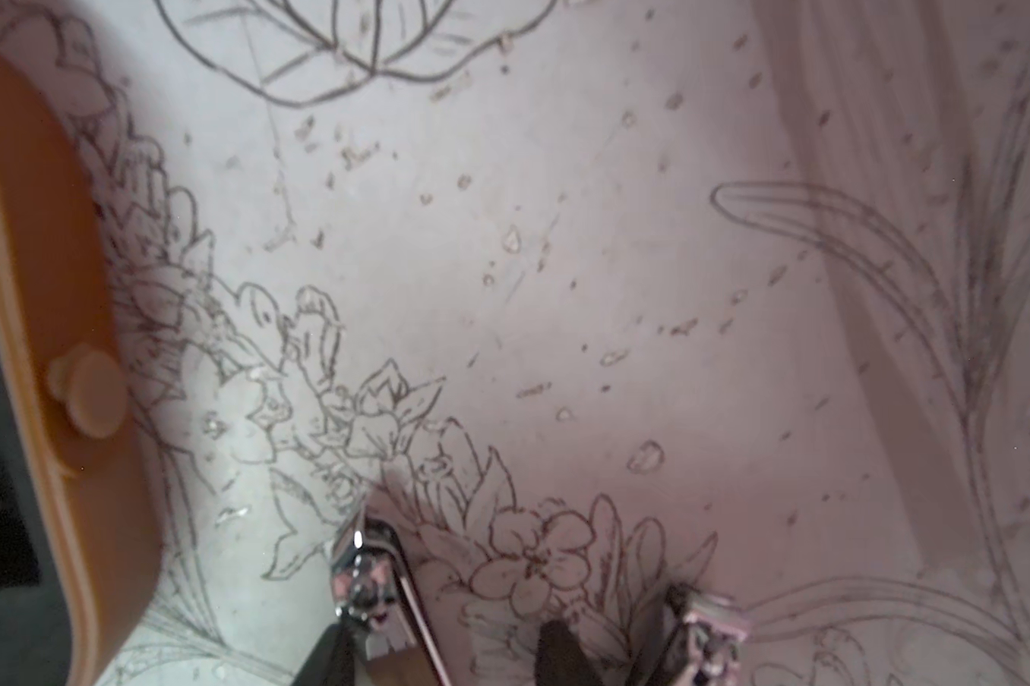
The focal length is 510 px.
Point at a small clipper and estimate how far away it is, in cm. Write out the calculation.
Position in the image: (377, 604)
Endpoints: (365, 666), (434, 639)
Apparent span = √((434 − 365)² + (666 − 639)²) = 74 px
Real span ≈ 1.2 cm
Depth = focal length × real span ÷ apparent span = 510 × 1.2 ÷ 74 = 8.3 cm
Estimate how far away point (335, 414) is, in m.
0.087
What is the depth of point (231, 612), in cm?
9.5
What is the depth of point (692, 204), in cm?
8.2
